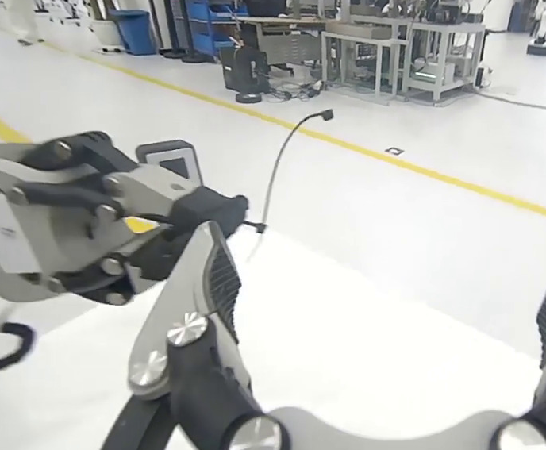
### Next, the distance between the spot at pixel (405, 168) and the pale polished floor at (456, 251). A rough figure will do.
0.9 metres

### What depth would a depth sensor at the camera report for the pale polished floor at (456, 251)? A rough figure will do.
1.5 metres

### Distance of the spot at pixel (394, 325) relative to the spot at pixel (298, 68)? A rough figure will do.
4.2 metres

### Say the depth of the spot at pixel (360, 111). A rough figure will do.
3.3 metres

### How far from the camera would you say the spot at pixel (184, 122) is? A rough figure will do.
3.2 metres

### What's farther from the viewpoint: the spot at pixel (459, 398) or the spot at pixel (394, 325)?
the spot at pixel (394, 325)

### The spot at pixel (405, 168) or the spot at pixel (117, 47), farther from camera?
the spot at pixel (117, 47)

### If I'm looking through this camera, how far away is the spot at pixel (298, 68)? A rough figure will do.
4.1 metres

